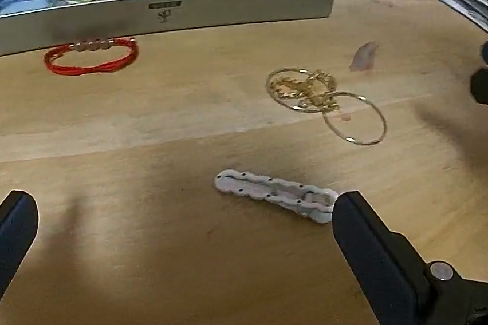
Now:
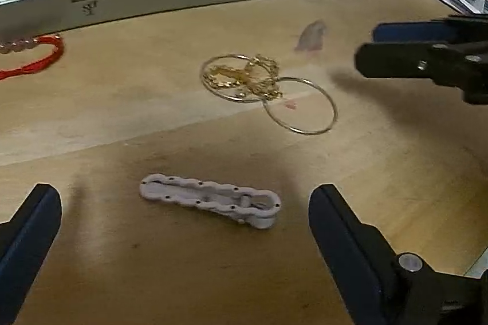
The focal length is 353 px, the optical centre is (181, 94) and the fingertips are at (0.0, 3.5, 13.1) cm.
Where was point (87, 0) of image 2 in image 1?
[163, 8]
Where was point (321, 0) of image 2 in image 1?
[373, 22]
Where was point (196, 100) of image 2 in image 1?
[262, 107]
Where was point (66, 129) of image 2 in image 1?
[143, 124]
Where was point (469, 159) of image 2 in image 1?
out of view
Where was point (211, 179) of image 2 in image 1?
[279, 177]
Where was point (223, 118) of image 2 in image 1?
[287, 125]
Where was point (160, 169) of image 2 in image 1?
[232, 166]
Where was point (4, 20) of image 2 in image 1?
[81, 20]
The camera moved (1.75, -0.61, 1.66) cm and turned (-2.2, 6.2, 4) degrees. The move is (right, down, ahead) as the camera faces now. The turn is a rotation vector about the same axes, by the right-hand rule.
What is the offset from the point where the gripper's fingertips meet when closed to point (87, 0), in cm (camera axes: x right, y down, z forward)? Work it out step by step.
Match in image 1: (163, 8)
Lens distortion: too large to triangulate
Depth ≈ 21.9 cm
Right of the camera ≈ -6.1 cm
Down from the camera ≈ -6.2 cm
From the fingertips = (right, down, depth) − fingertips = (-6.1, -6.2, 21.9) − (0.0, 3.5, 13.1) = (-6.1, -9.7, 8.8) cm
Between the fingers? no
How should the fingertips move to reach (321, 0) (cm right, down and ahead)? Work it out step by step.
Match in image 1: (373, 22)
Lens distortion: too large to triangulate
Depth ≈ 30.7 cm
Right of the camera ≈ 13.2 cm
Down from the camera ≈ -9.0 cm
From the fingertips = (right, down, depth) − fingertips = (13.2, -9.0, 30.7) − (0.0, 3.5, 13.1) = (13.2, -12.5, 17.6) cm
Between the fingers? no
